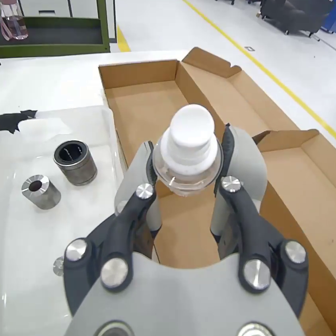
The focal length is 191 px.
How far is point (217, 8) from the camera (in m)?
2.940
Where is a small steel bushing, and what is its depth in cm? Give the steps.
Position in the image: (42, 191)
Endpoints: (27, 178), (55, 205)
Size in the image = √((55 − 27)² + (205 − 178)²) = 39 px
Physical size ≈ 5.9 cm
Depth = focal length × physical size ÷ size in the image = 191 × 5.9 ÷ 39 = 28.9 cm
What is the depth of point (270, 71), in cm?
194.5
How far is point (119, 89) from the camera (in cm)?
50.4
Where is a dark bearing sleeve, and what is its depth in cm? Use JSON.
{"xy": [75, 161], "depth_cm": 28.8}
